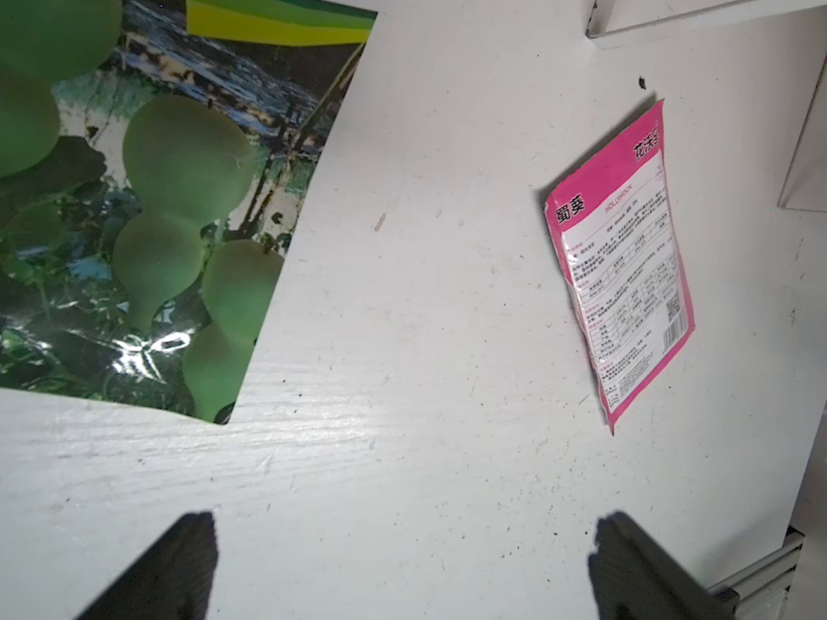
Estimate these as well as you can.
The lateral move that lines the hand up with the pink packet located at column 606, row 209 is 12 centimetres to the right.
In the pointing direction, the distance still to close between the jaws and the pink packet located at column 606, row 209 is 19 centimetres.
